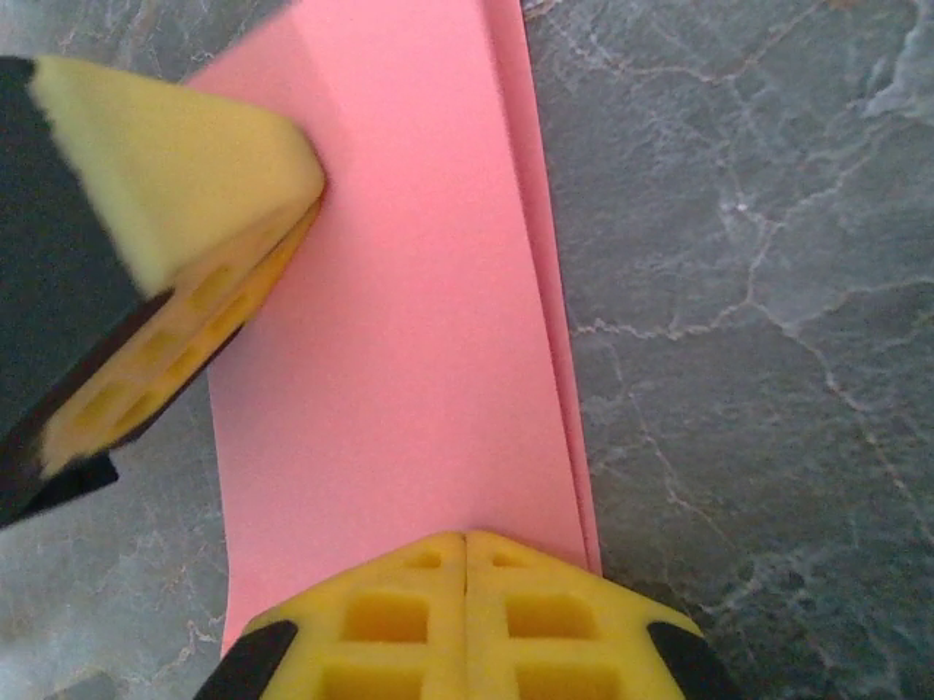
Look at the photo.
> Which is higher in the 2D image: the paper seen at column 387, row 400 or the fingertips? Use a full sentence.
The paper seen at column 387, row 400 is higher in the 2D image.
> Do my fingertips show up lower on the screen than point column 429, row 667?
No.
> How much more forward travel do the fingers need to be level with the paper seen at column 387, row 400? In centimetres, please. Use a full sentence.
Counting only the direction the gripper points, the paper seen at column 387, row 400 is ahead of the jaw tips by 0.9 centimetres.
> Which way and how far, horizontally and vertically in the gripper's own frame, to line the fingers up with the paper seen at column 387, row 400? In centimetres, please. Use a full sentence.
In the gripper's own frame, pointing the fingers straight at the paper seen at column 387, row 400 calls for a shift of 1.4 centimetres to the left and 2.5 centimetres up.
